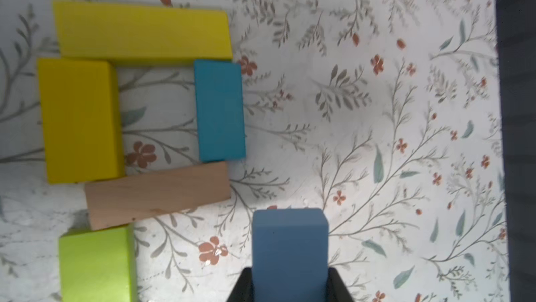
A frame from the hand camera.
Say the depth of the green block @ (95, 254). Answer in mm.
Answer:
I'd say 121 mm.
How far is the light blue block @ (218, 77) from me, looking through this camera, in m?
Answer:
Looks like 0.145 m.
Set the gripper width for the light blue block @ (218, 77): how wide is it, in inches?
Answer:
Roughly 1.1 in.
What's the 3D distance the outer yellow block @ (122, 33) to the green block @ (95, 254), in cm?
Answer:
About 11.5 cm, straight-line.
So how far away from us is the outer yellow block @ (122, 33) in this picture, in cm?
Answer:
Around 12.6 cm.
